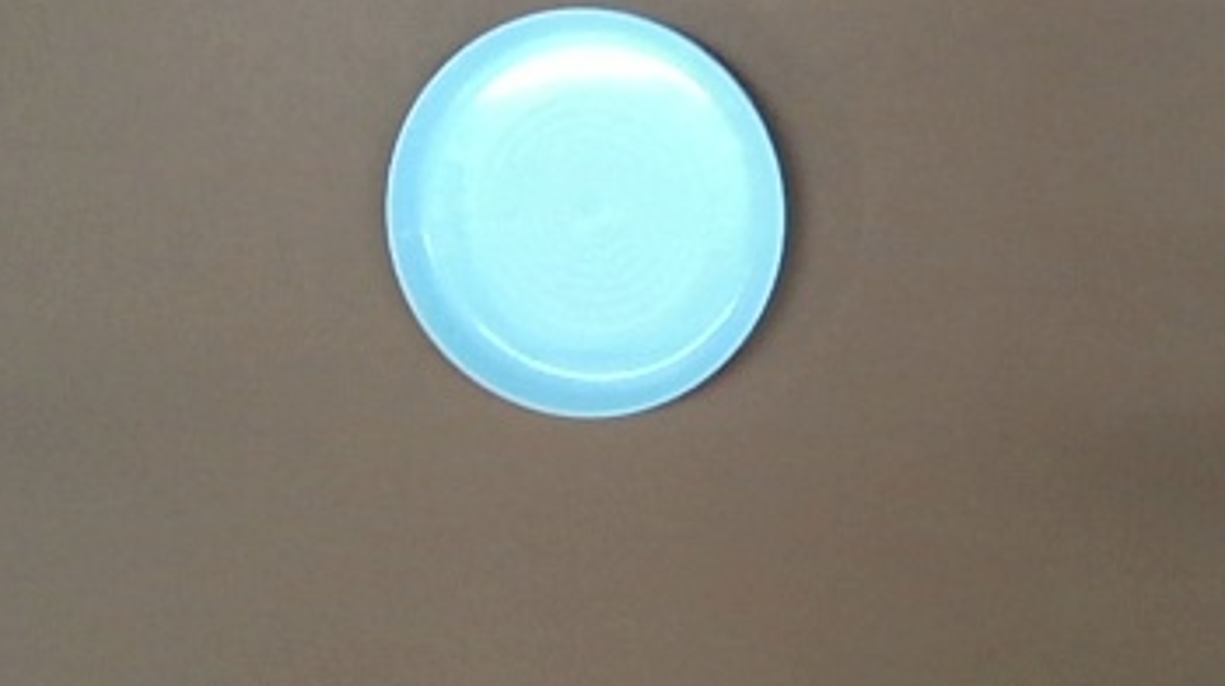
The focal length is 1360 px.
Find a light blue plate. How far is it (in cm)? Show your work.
Position in the image: (586, 183)
Edges: (584, 12), (584, 414)
Apparent size = 414 − 12 = 402 px
True size ≈ 18.4 cm
Distance from the camera = focal length × true size / apparent size = 1360 × 18.4 / 402 = 62.2 cm
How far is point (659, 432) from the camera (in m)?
0.641
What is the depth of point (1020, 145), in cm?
60.4
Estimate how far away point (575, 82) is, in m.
0.623
